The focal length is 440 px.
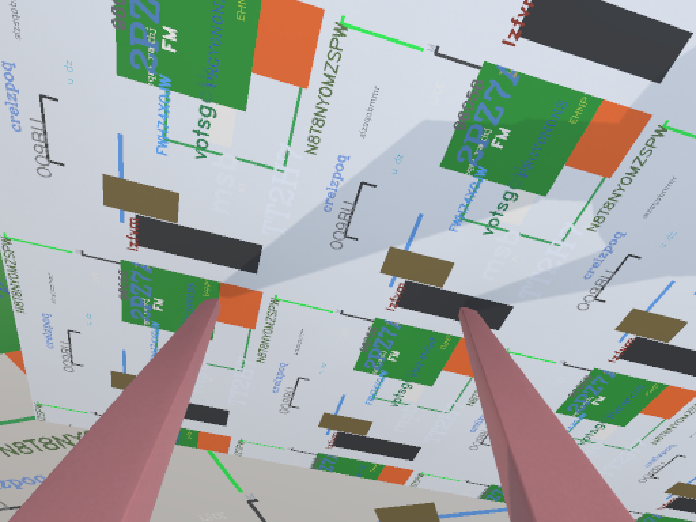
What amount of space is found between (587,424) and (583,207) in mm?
93

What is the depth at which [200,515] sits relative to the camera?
207 mm

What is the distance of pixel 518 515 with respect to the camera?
8.2 centimetres

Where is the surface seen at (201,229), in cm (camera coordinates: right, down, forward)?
(-3.9, -0.9, 11.7)

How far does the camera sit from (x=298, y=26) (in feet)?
0.292

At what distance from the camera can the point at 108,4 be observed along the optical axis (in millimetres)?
88

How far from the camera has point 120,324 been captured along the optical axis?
137 mm

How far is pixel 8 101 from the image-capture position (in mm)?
99

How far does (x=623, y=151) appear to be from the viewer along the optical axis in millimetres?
102

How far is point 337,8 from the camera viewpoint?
87mm

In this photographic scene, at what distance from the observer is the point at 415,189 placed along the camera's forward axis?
0.357 ft

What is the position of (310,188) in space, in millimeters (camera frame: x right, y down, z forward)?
(-9, -18, 109)

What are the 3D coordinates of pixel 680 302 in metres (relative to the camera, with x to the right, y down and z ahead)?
(0.096, 0.012, 0.127)
